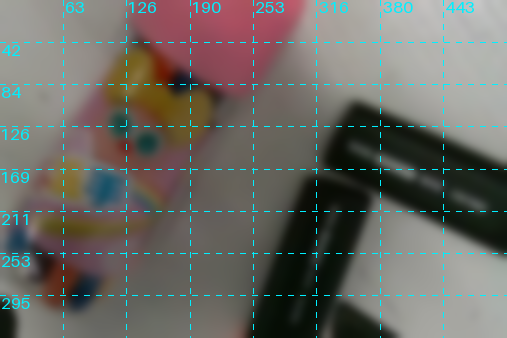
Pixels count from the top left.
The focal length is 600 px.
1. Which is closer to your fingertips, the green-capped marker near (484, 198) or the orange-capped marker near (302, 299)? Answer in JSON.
{"answer": "orange-capped marker"}
